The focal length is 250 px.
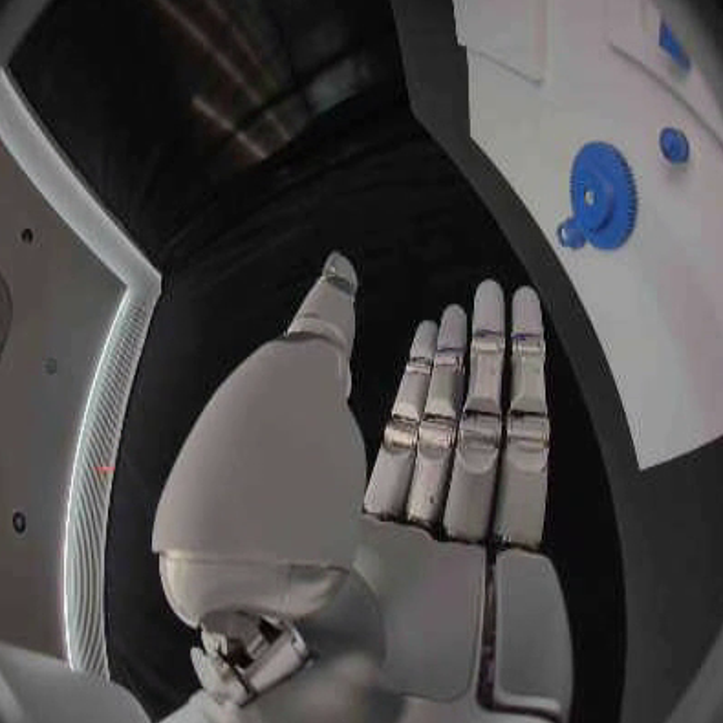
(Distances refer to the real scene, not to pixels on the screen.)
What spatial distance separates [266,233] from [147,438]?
1072 millimetres

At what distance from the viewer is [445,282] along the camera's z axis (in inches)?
30.99

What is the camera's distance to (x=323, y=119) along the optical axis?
964mm

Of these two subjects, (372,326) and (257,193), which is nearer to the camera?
(372,326)

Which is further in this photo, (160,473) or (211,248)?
(211,248)

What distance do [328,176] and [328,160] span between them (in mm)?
73

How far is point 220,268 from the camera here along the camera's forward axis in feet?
3.882

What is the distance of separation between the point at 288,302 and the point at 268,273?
20.2cm

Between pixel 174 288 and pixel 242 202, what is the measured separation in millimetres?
639

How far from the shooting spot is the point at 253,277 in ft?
3.505

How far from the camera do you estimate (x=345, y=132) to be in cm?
102.7

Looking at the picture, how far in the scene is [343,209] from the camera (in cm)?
103.1

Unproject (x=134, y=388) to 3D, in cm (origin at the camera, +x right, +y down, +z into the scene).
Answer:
(-142.0, 11.9, 116.4)

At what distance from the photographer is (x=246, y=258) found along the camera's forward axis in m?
1.130

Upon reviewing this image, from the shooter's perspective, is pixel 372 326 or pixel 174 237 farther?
pixel 174 237

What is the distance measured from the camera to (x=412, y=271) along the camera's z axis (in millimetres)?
836

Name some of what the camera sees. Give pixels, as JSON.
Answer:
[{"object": "gear", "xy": [604, 193]}]

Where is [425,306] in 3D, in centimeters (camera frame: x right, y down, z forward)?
(20.6, -14.2, 78.2)
